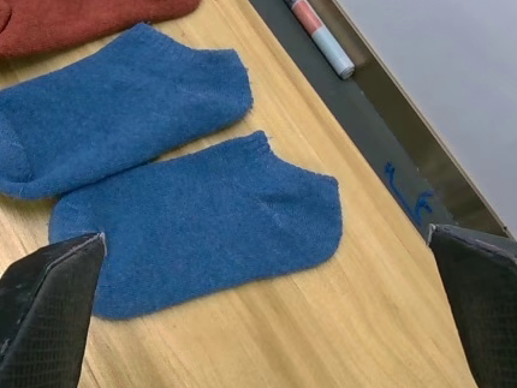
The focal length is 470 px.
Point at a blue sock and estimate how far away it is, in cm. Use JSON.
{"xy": [225, 215], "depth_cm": 27.9}
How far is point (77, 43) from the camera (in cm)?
30.8
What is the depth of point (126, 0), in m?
0.327
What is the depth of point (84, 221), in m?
0.248
